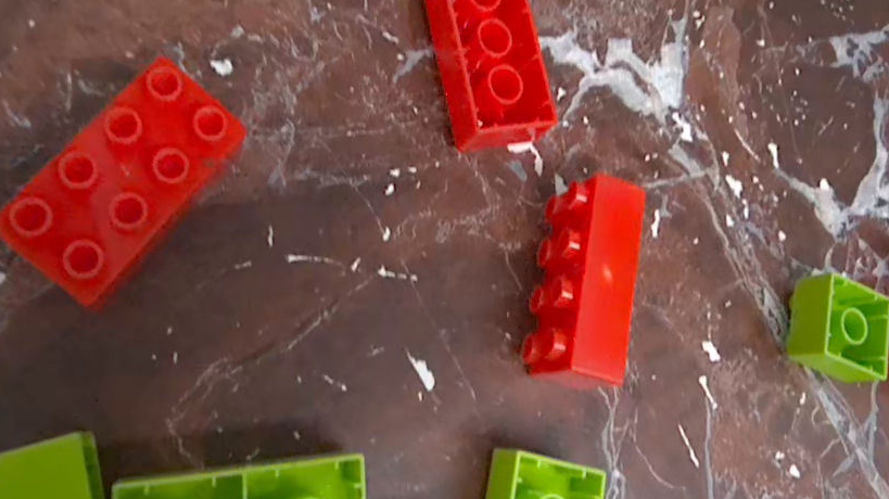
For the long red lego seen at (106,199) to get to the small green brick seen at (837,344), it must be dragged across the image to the right.
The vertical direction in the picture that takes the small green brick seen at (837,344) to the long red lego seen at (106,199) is up.
